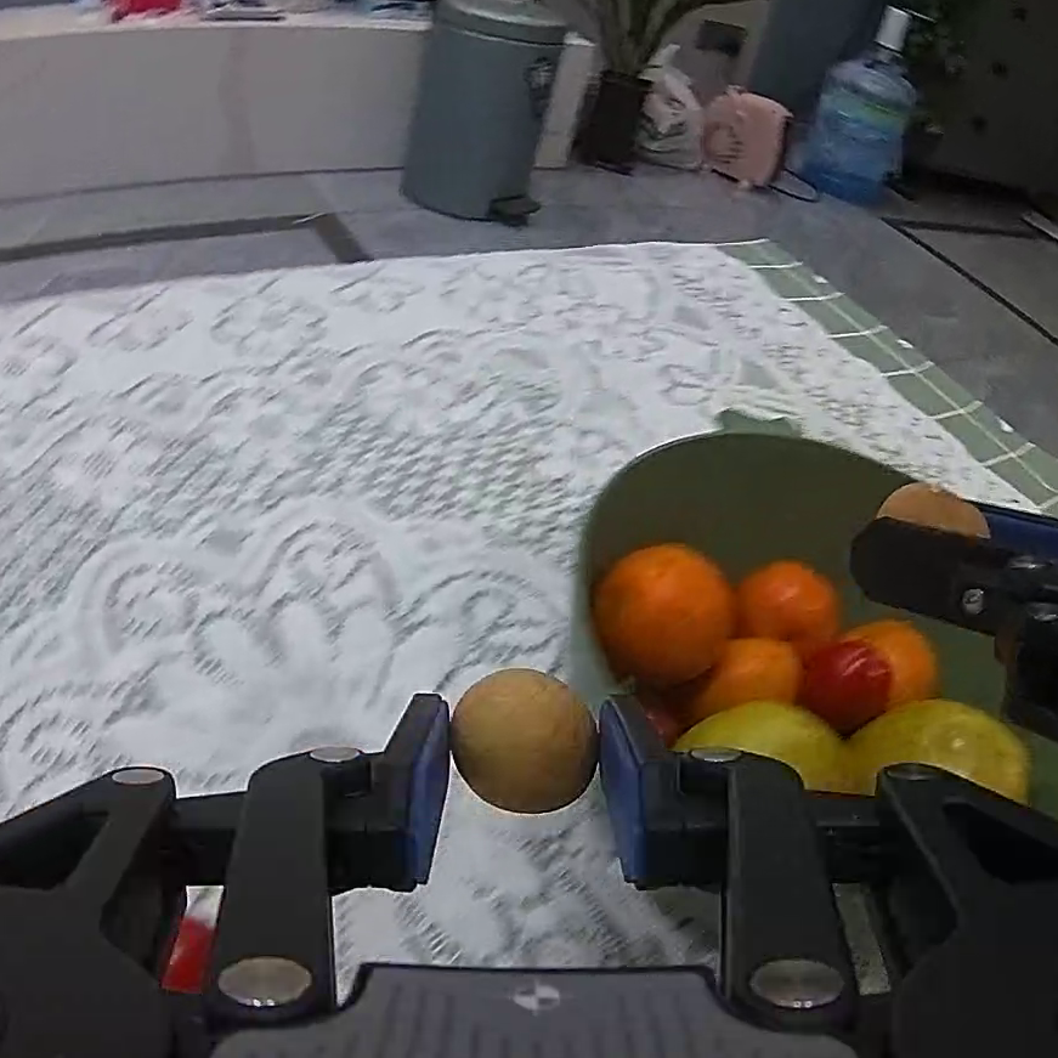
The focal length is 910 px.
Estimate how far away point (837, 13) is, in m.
2.317
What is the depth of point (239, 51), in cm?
143.5
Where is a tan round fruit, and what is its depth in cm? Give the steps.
Position in the image: (527, 740)
Opposite edges: (524, 668), (524, 814)
Size in the image = 814 − 668 = 146 px
True size ≈ 2.5 cm
Distance from the camera = focal length × true size / size in the image = 910 × 2.5 / 146 = 15.6 cm
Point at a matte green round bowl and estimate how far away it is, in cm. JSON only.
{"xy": [774, 482], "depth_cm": 34.2}
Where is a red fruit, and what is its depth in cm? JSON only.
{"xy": [847, 679], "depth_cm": 29.4}
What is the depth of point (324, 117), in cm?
161.2
